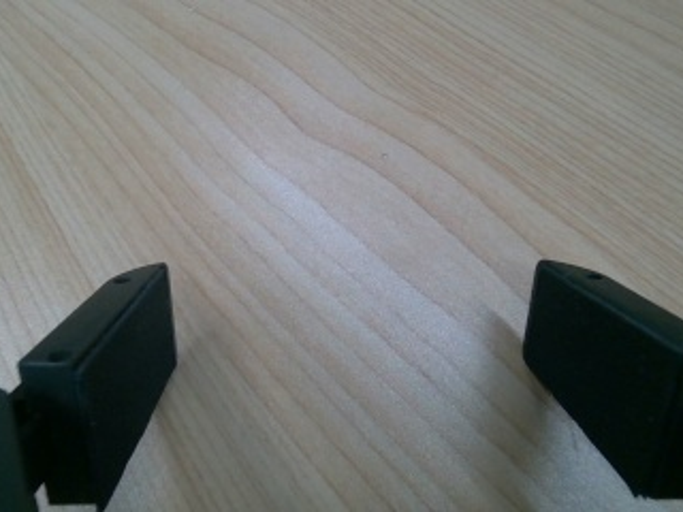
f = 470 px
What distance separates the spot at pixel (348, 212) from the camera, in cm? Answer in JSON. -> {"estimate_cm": 12.1}
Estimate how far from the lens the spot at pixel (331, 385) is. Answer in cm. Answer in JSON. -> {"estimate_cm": 9.9}
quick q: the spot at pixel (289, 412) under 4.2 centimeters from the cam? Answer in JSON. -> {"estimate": false}
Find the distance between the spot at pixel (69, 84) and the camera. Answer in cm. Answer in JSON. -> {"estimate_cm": 13.9}
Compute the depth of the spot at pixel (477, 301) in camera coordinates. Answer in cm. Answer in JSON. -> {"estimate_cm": 11.1}
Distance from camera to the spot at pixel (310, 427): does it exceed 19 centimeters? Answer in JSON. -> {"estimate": false}
